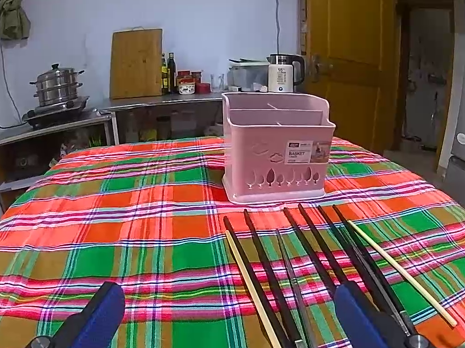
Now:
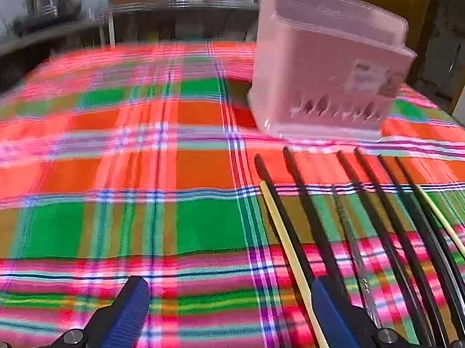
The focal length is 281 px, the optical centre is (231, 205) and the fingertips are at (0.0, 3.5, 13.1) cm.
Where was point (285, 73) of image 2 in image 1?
[239, 160]
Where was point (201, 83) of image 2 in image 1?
[189, 172]
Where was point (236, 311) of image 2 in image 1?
[206, 296]
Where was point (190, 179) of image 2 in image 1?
[181, 233]
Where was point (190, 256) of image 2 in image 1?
[180, 272]
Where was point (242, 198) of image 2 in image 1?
[213, 241]
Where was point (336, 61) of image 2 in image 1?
[273, 144]
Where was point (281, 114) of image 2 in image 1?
[242, 188]
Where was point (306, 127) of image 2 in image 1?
[262, 195]
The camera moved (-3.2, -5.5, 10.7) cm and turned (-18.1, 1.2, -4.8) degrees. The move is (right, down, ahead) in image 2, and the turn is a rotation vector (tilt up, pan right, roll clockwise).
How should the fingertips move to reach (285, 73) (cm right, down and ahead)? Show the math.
In image 1: (239, 160)
Lens distortion: too large to triangulate
Estimated depth: about 21.8 cm
Right of the camera: about 4.6 cm
Down from the camera: about -11.3 cm
Offset = (right, down, depth) - fingertips = (4.6, -11.3, 21.8) - (0.0, 3.5, 13.1) = (4.6, -14.8, 8.7) cm
Between the fingers? no
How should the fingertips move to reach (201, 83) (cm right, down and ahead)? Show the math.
In image 1: (189, 172)
Lens distortion: too large to triangulate
Estimated depth: about 30.8 cm
Right of the camera: about -3.5 cm
Down from the camera: about -14.4 cm
Offset = (right, down, depth) - fingertips = (-3.5, -14.4, 30.8) - (0.0, 3.5, 13.1) = (-3.5, -17.9, 17.7) cm
Between the fingers? no
